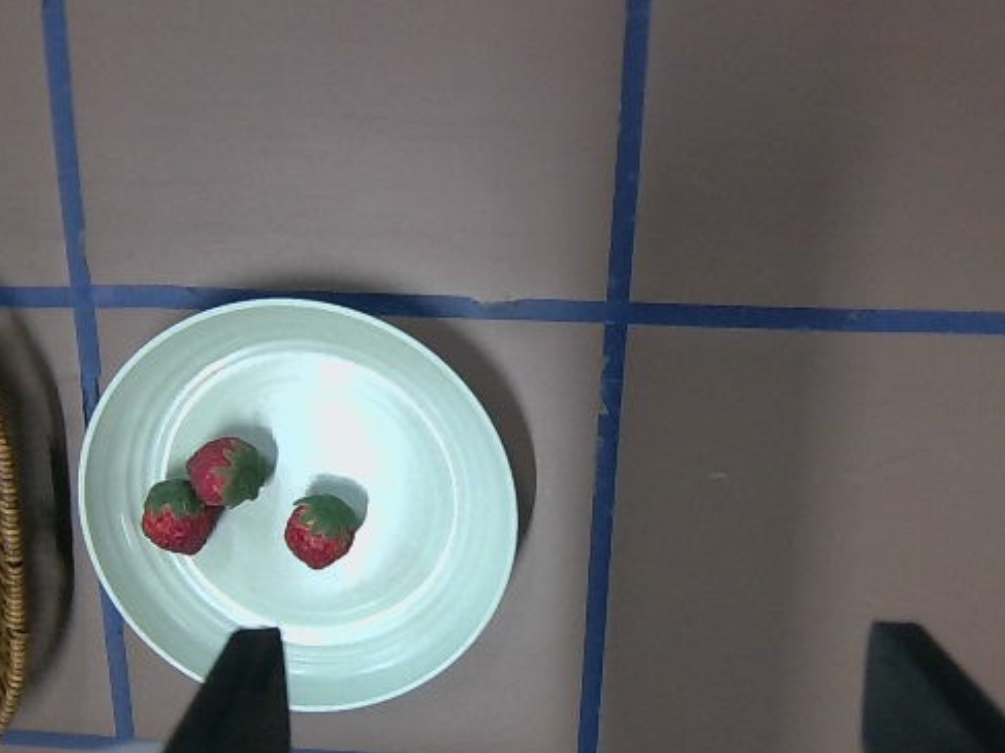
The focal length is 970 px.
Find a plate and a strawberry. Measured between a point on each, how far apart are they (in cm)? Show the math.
Plate: pixel (360, 417), depth ≈ 43.0 cm
Strawberry: pixel (325, 522), depth ≈ 42.0 cm
Offset in the image plane ≈ 4.8 cm
Depth offset = 43.0 - 42.0 = 1.0 cm
Total distance = √(offset in the image plane² + depth offset²) = √(4.8² + 1.0²) = 4.9 cm
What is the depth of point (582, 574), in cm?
45.2
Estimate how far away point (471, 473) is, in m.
0.43
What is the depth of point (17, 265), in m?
0.43
